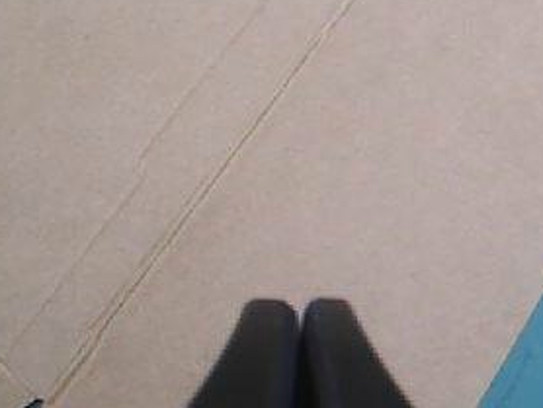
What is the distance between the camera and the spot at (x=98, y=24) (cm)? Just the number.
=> 28.9
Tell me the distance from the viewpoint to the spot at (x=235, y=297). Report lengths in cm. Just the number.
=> 27.8
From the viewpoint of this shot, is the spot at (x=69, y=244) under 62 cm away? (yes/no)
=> Yes
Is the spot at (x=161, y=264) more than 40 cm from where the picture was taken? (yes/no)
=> No
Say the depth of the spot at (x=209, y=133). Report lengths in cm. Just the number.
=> 28.6
